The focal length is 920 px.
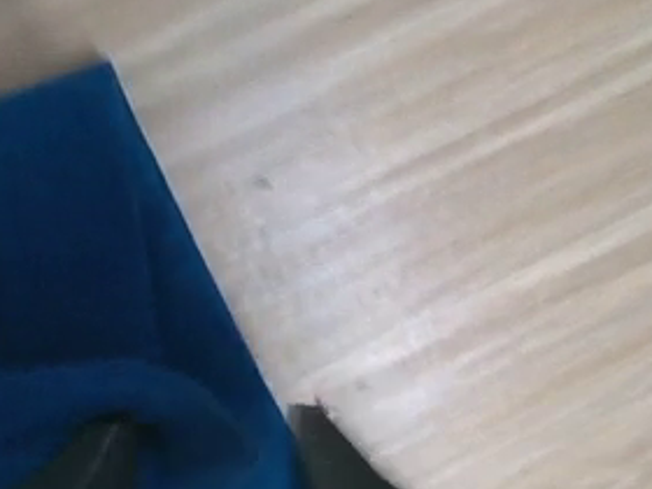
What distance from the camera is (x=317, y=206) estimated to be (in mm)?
159

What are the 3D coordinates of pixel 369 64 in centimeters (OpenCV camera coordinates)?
(0.7, -3.0, 15.6)

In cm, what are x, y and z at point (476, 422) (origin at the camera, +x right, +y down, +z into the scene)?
(2.9, 3.5, 18.1)

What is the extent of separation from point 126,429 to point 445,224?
7.3 cm

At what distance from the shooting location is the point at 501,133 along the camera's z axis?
0.547ft

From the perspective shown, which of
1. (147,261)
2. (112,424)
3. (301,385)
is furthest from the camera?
(301,385)

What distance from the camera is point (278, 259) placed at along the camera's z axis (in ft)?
0.524

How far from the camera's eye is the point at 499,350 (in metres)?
0.178

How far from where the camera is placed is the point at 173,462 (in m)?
0.155

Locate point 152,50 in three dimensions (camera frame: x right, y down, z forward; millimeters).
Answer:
(-28, -31, 145)

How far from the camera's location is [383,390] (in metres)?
0.172

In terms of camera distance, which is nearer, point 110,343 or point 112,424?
point 112,424

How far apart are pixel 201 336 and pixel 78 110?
42 millimetres

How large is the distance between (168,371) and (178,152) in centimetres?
3.6

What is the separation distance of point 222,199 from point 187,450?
0.143 feet

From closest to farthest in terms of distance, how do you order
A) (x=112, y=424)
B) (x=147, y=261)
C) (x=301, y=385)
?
1. (x=112, y=424)
2. (x=147, y=261)
3. (x=301, y=385)

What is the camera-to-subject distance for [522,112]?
167 millimetres

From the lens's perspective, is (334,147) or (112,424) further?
(334,147)

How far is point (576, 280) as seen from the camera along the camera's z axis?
0.179 meters

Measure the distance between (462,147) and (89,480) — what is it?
9.4 cm

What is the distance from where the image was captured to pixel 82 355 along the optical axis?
146 mm

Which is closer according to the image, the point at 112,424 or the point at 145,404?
the point at 112,424
